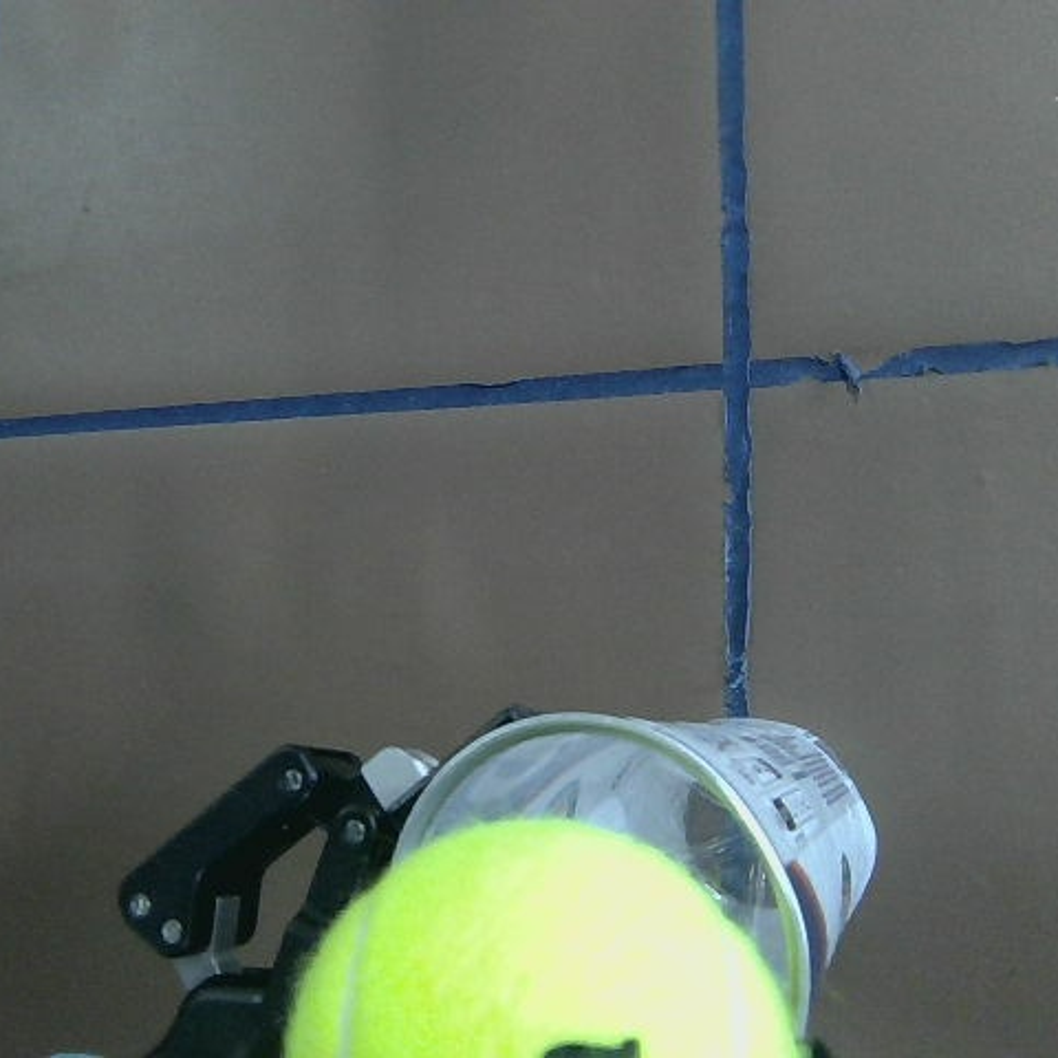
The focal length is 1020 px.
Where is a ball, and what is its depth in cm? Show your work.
Position in the image: (530, 937)
Opposite edges: (325, 937), (748, 937)
Size in pixels = 748 - 325 = 423 px
True size ≈ 6.6 cm
Distance = focal length * true size / size in pixels = 1020 * 6.6 / 423 = 15.9 cm
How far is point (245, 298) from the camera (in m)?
0.474
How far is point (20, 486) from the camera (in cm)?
52.7
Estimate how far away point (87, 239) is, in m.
0.518
